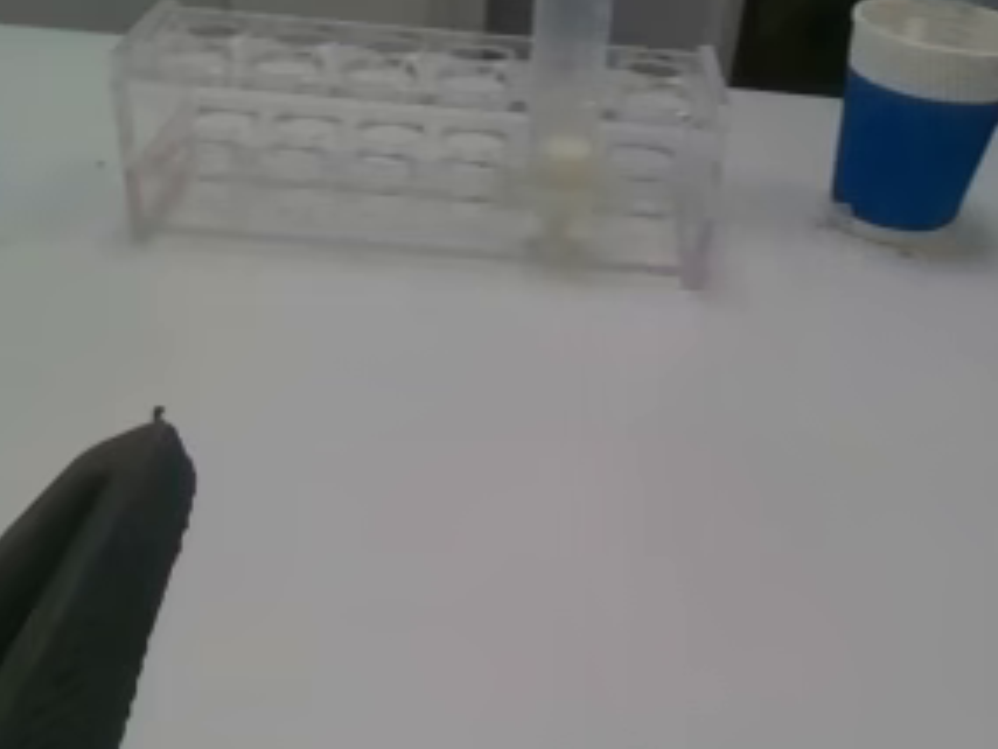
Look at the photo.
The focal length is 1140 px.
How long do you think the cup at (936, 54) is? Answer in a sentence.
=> It measures roughly 0.10 meters.
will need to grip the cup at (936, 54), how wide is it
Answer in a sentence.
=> I'd estimate 0.06 meters.
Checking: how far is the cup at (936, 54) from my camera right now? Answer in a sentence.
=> The cup at (936, 54) sits about 0.45 meters away.
